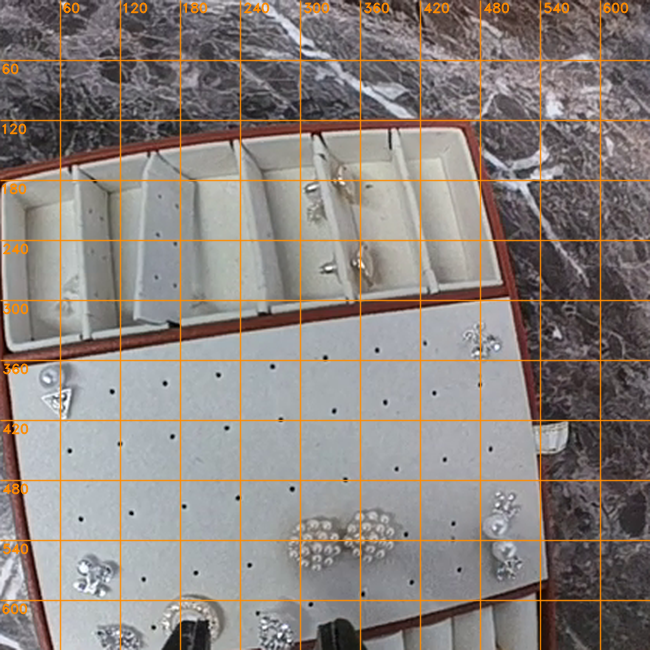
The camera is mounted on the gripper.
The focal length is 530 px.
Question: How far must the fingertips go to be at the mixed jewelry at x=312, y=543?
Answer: 4.1 cm

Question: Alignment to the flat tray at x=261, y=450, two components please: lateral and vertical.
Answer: Left by 0.1 cm, then up by 0.9 cm

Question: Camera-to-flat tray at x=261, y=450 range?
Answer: 13.9 cm

